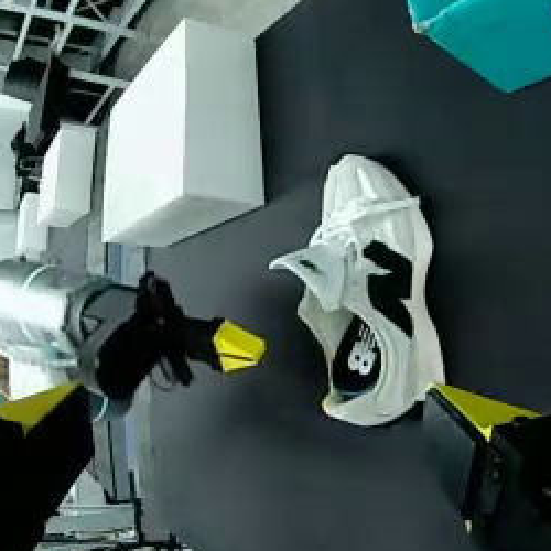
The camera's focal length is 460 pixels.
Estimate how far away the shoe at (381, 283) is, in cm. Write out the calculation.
Actual span ~ 14.0 cm
Opposite edges: (297, 315), (428, 266)
Span in pixels = sqrt((428 - 297)**2 + (315 - 266)**2) = 140 px
Distance = focal length * actual span / span in pixels = 460 * 14.0 / 140 = 46.0 cm
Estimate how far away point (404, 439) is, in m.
0.450
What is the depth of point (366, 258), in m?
0.431
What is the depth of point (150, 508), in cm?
98.1
